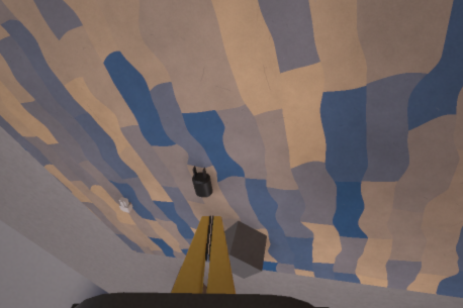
1. side-to-side offset of the plug @ (125, 205) from fingertips
(in mm) Reply in plain English.
The off-center distance of the plug @ (125, 205) from the gripper centerline is 167 millimeters left.
2. Depth of the plug @ (125, 205) from the viewer, in mm? Reply in plain English.
Seen from the camera, the plug @ (125, 205) lies at a depth of 382 millimeters.
3. Robot self-check: advance 260 millimeters in gripper direction; still short of the charger @ (202, 183)?
no
4. left/right + up/down from the gripper's centerline to the block
(in mm) Reply in plain English.
In the wrist camera view, aligning the jaws with the block takes a move of 32 millimeters right and 179 millimeters down.
5. Does the charger @ (202, 183) lie on the left-hand or right-hand side of the gripper? Reply in plain English.
Horizontally, the charger @ (202, 183) is offset from the gripper to the left.
6. Camera view: the point at (277, 170) left or right of the gripper? Reply in plain English.
To line up with the point at (277, 170), the gripper must shift right.
7. Would the hand remain short of the block following a 50 millimeters forward move along its axis?
yes
